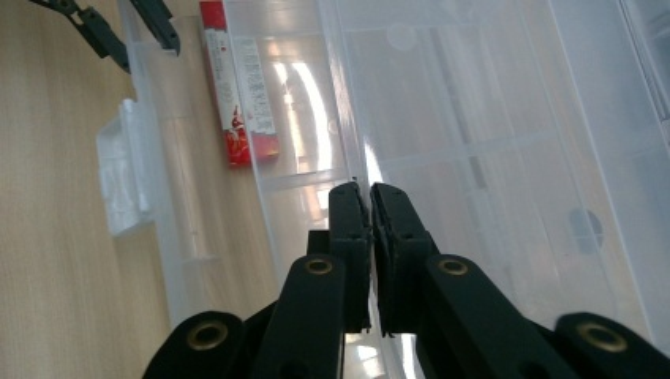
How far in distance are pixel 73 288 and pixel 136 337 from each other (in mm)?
56

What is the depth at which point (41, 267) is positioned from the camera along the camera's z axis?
0.779 feet

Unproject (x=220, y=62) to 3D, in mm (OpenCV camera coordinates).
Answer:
(-93, -105, 281)

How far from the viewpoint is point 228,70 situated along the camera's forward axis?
0.279 m

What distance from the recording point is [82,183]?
0.253 m

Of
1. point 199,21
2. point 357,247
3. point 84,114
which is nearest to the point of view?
point 357,247

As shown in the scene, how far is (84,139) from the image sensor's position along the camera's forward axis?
25.9 centimetres

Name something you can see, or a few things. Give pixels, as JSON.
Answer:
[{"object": "carton", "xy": [237, 95]}]

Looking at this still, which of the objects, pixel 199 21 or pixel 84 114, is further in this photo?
pixel 199 21

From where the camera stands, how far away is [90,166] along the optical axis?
257mm

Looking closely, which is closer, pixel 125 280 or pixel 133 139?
pixel 133 139

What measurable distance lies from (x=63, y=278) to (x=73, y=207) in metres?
0.051

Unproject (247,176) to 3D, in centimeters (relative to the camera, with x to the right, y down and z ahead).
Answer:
(-7.1, -1.2, 28.4)

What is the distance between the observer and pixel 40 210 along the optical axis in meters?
0.244

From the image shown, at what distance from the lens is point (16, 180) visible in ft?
0.800

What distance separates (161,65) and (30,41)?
93 mm

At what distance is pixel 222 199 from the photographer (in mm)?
275

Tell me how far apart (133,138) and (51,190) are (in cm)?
12.8
